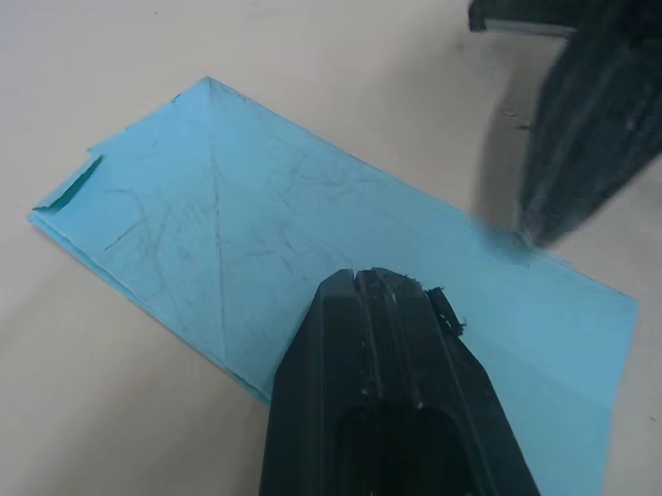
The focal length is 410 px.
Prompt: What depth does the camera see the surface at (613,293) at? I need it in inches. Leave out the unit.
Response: 3.8

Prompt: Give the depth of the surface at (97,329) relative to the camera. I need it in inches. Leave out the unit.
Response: 3.6

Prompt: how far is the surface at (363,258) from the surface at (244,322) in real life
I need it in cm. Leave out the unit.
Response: 3.3

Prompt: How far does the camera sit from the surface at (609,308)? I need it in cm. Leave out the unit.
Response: 9.6

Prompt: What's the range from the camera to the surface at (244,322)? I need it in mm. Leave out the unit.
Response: 91

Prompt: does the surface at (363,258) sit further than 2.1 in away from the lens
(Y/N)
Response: Y

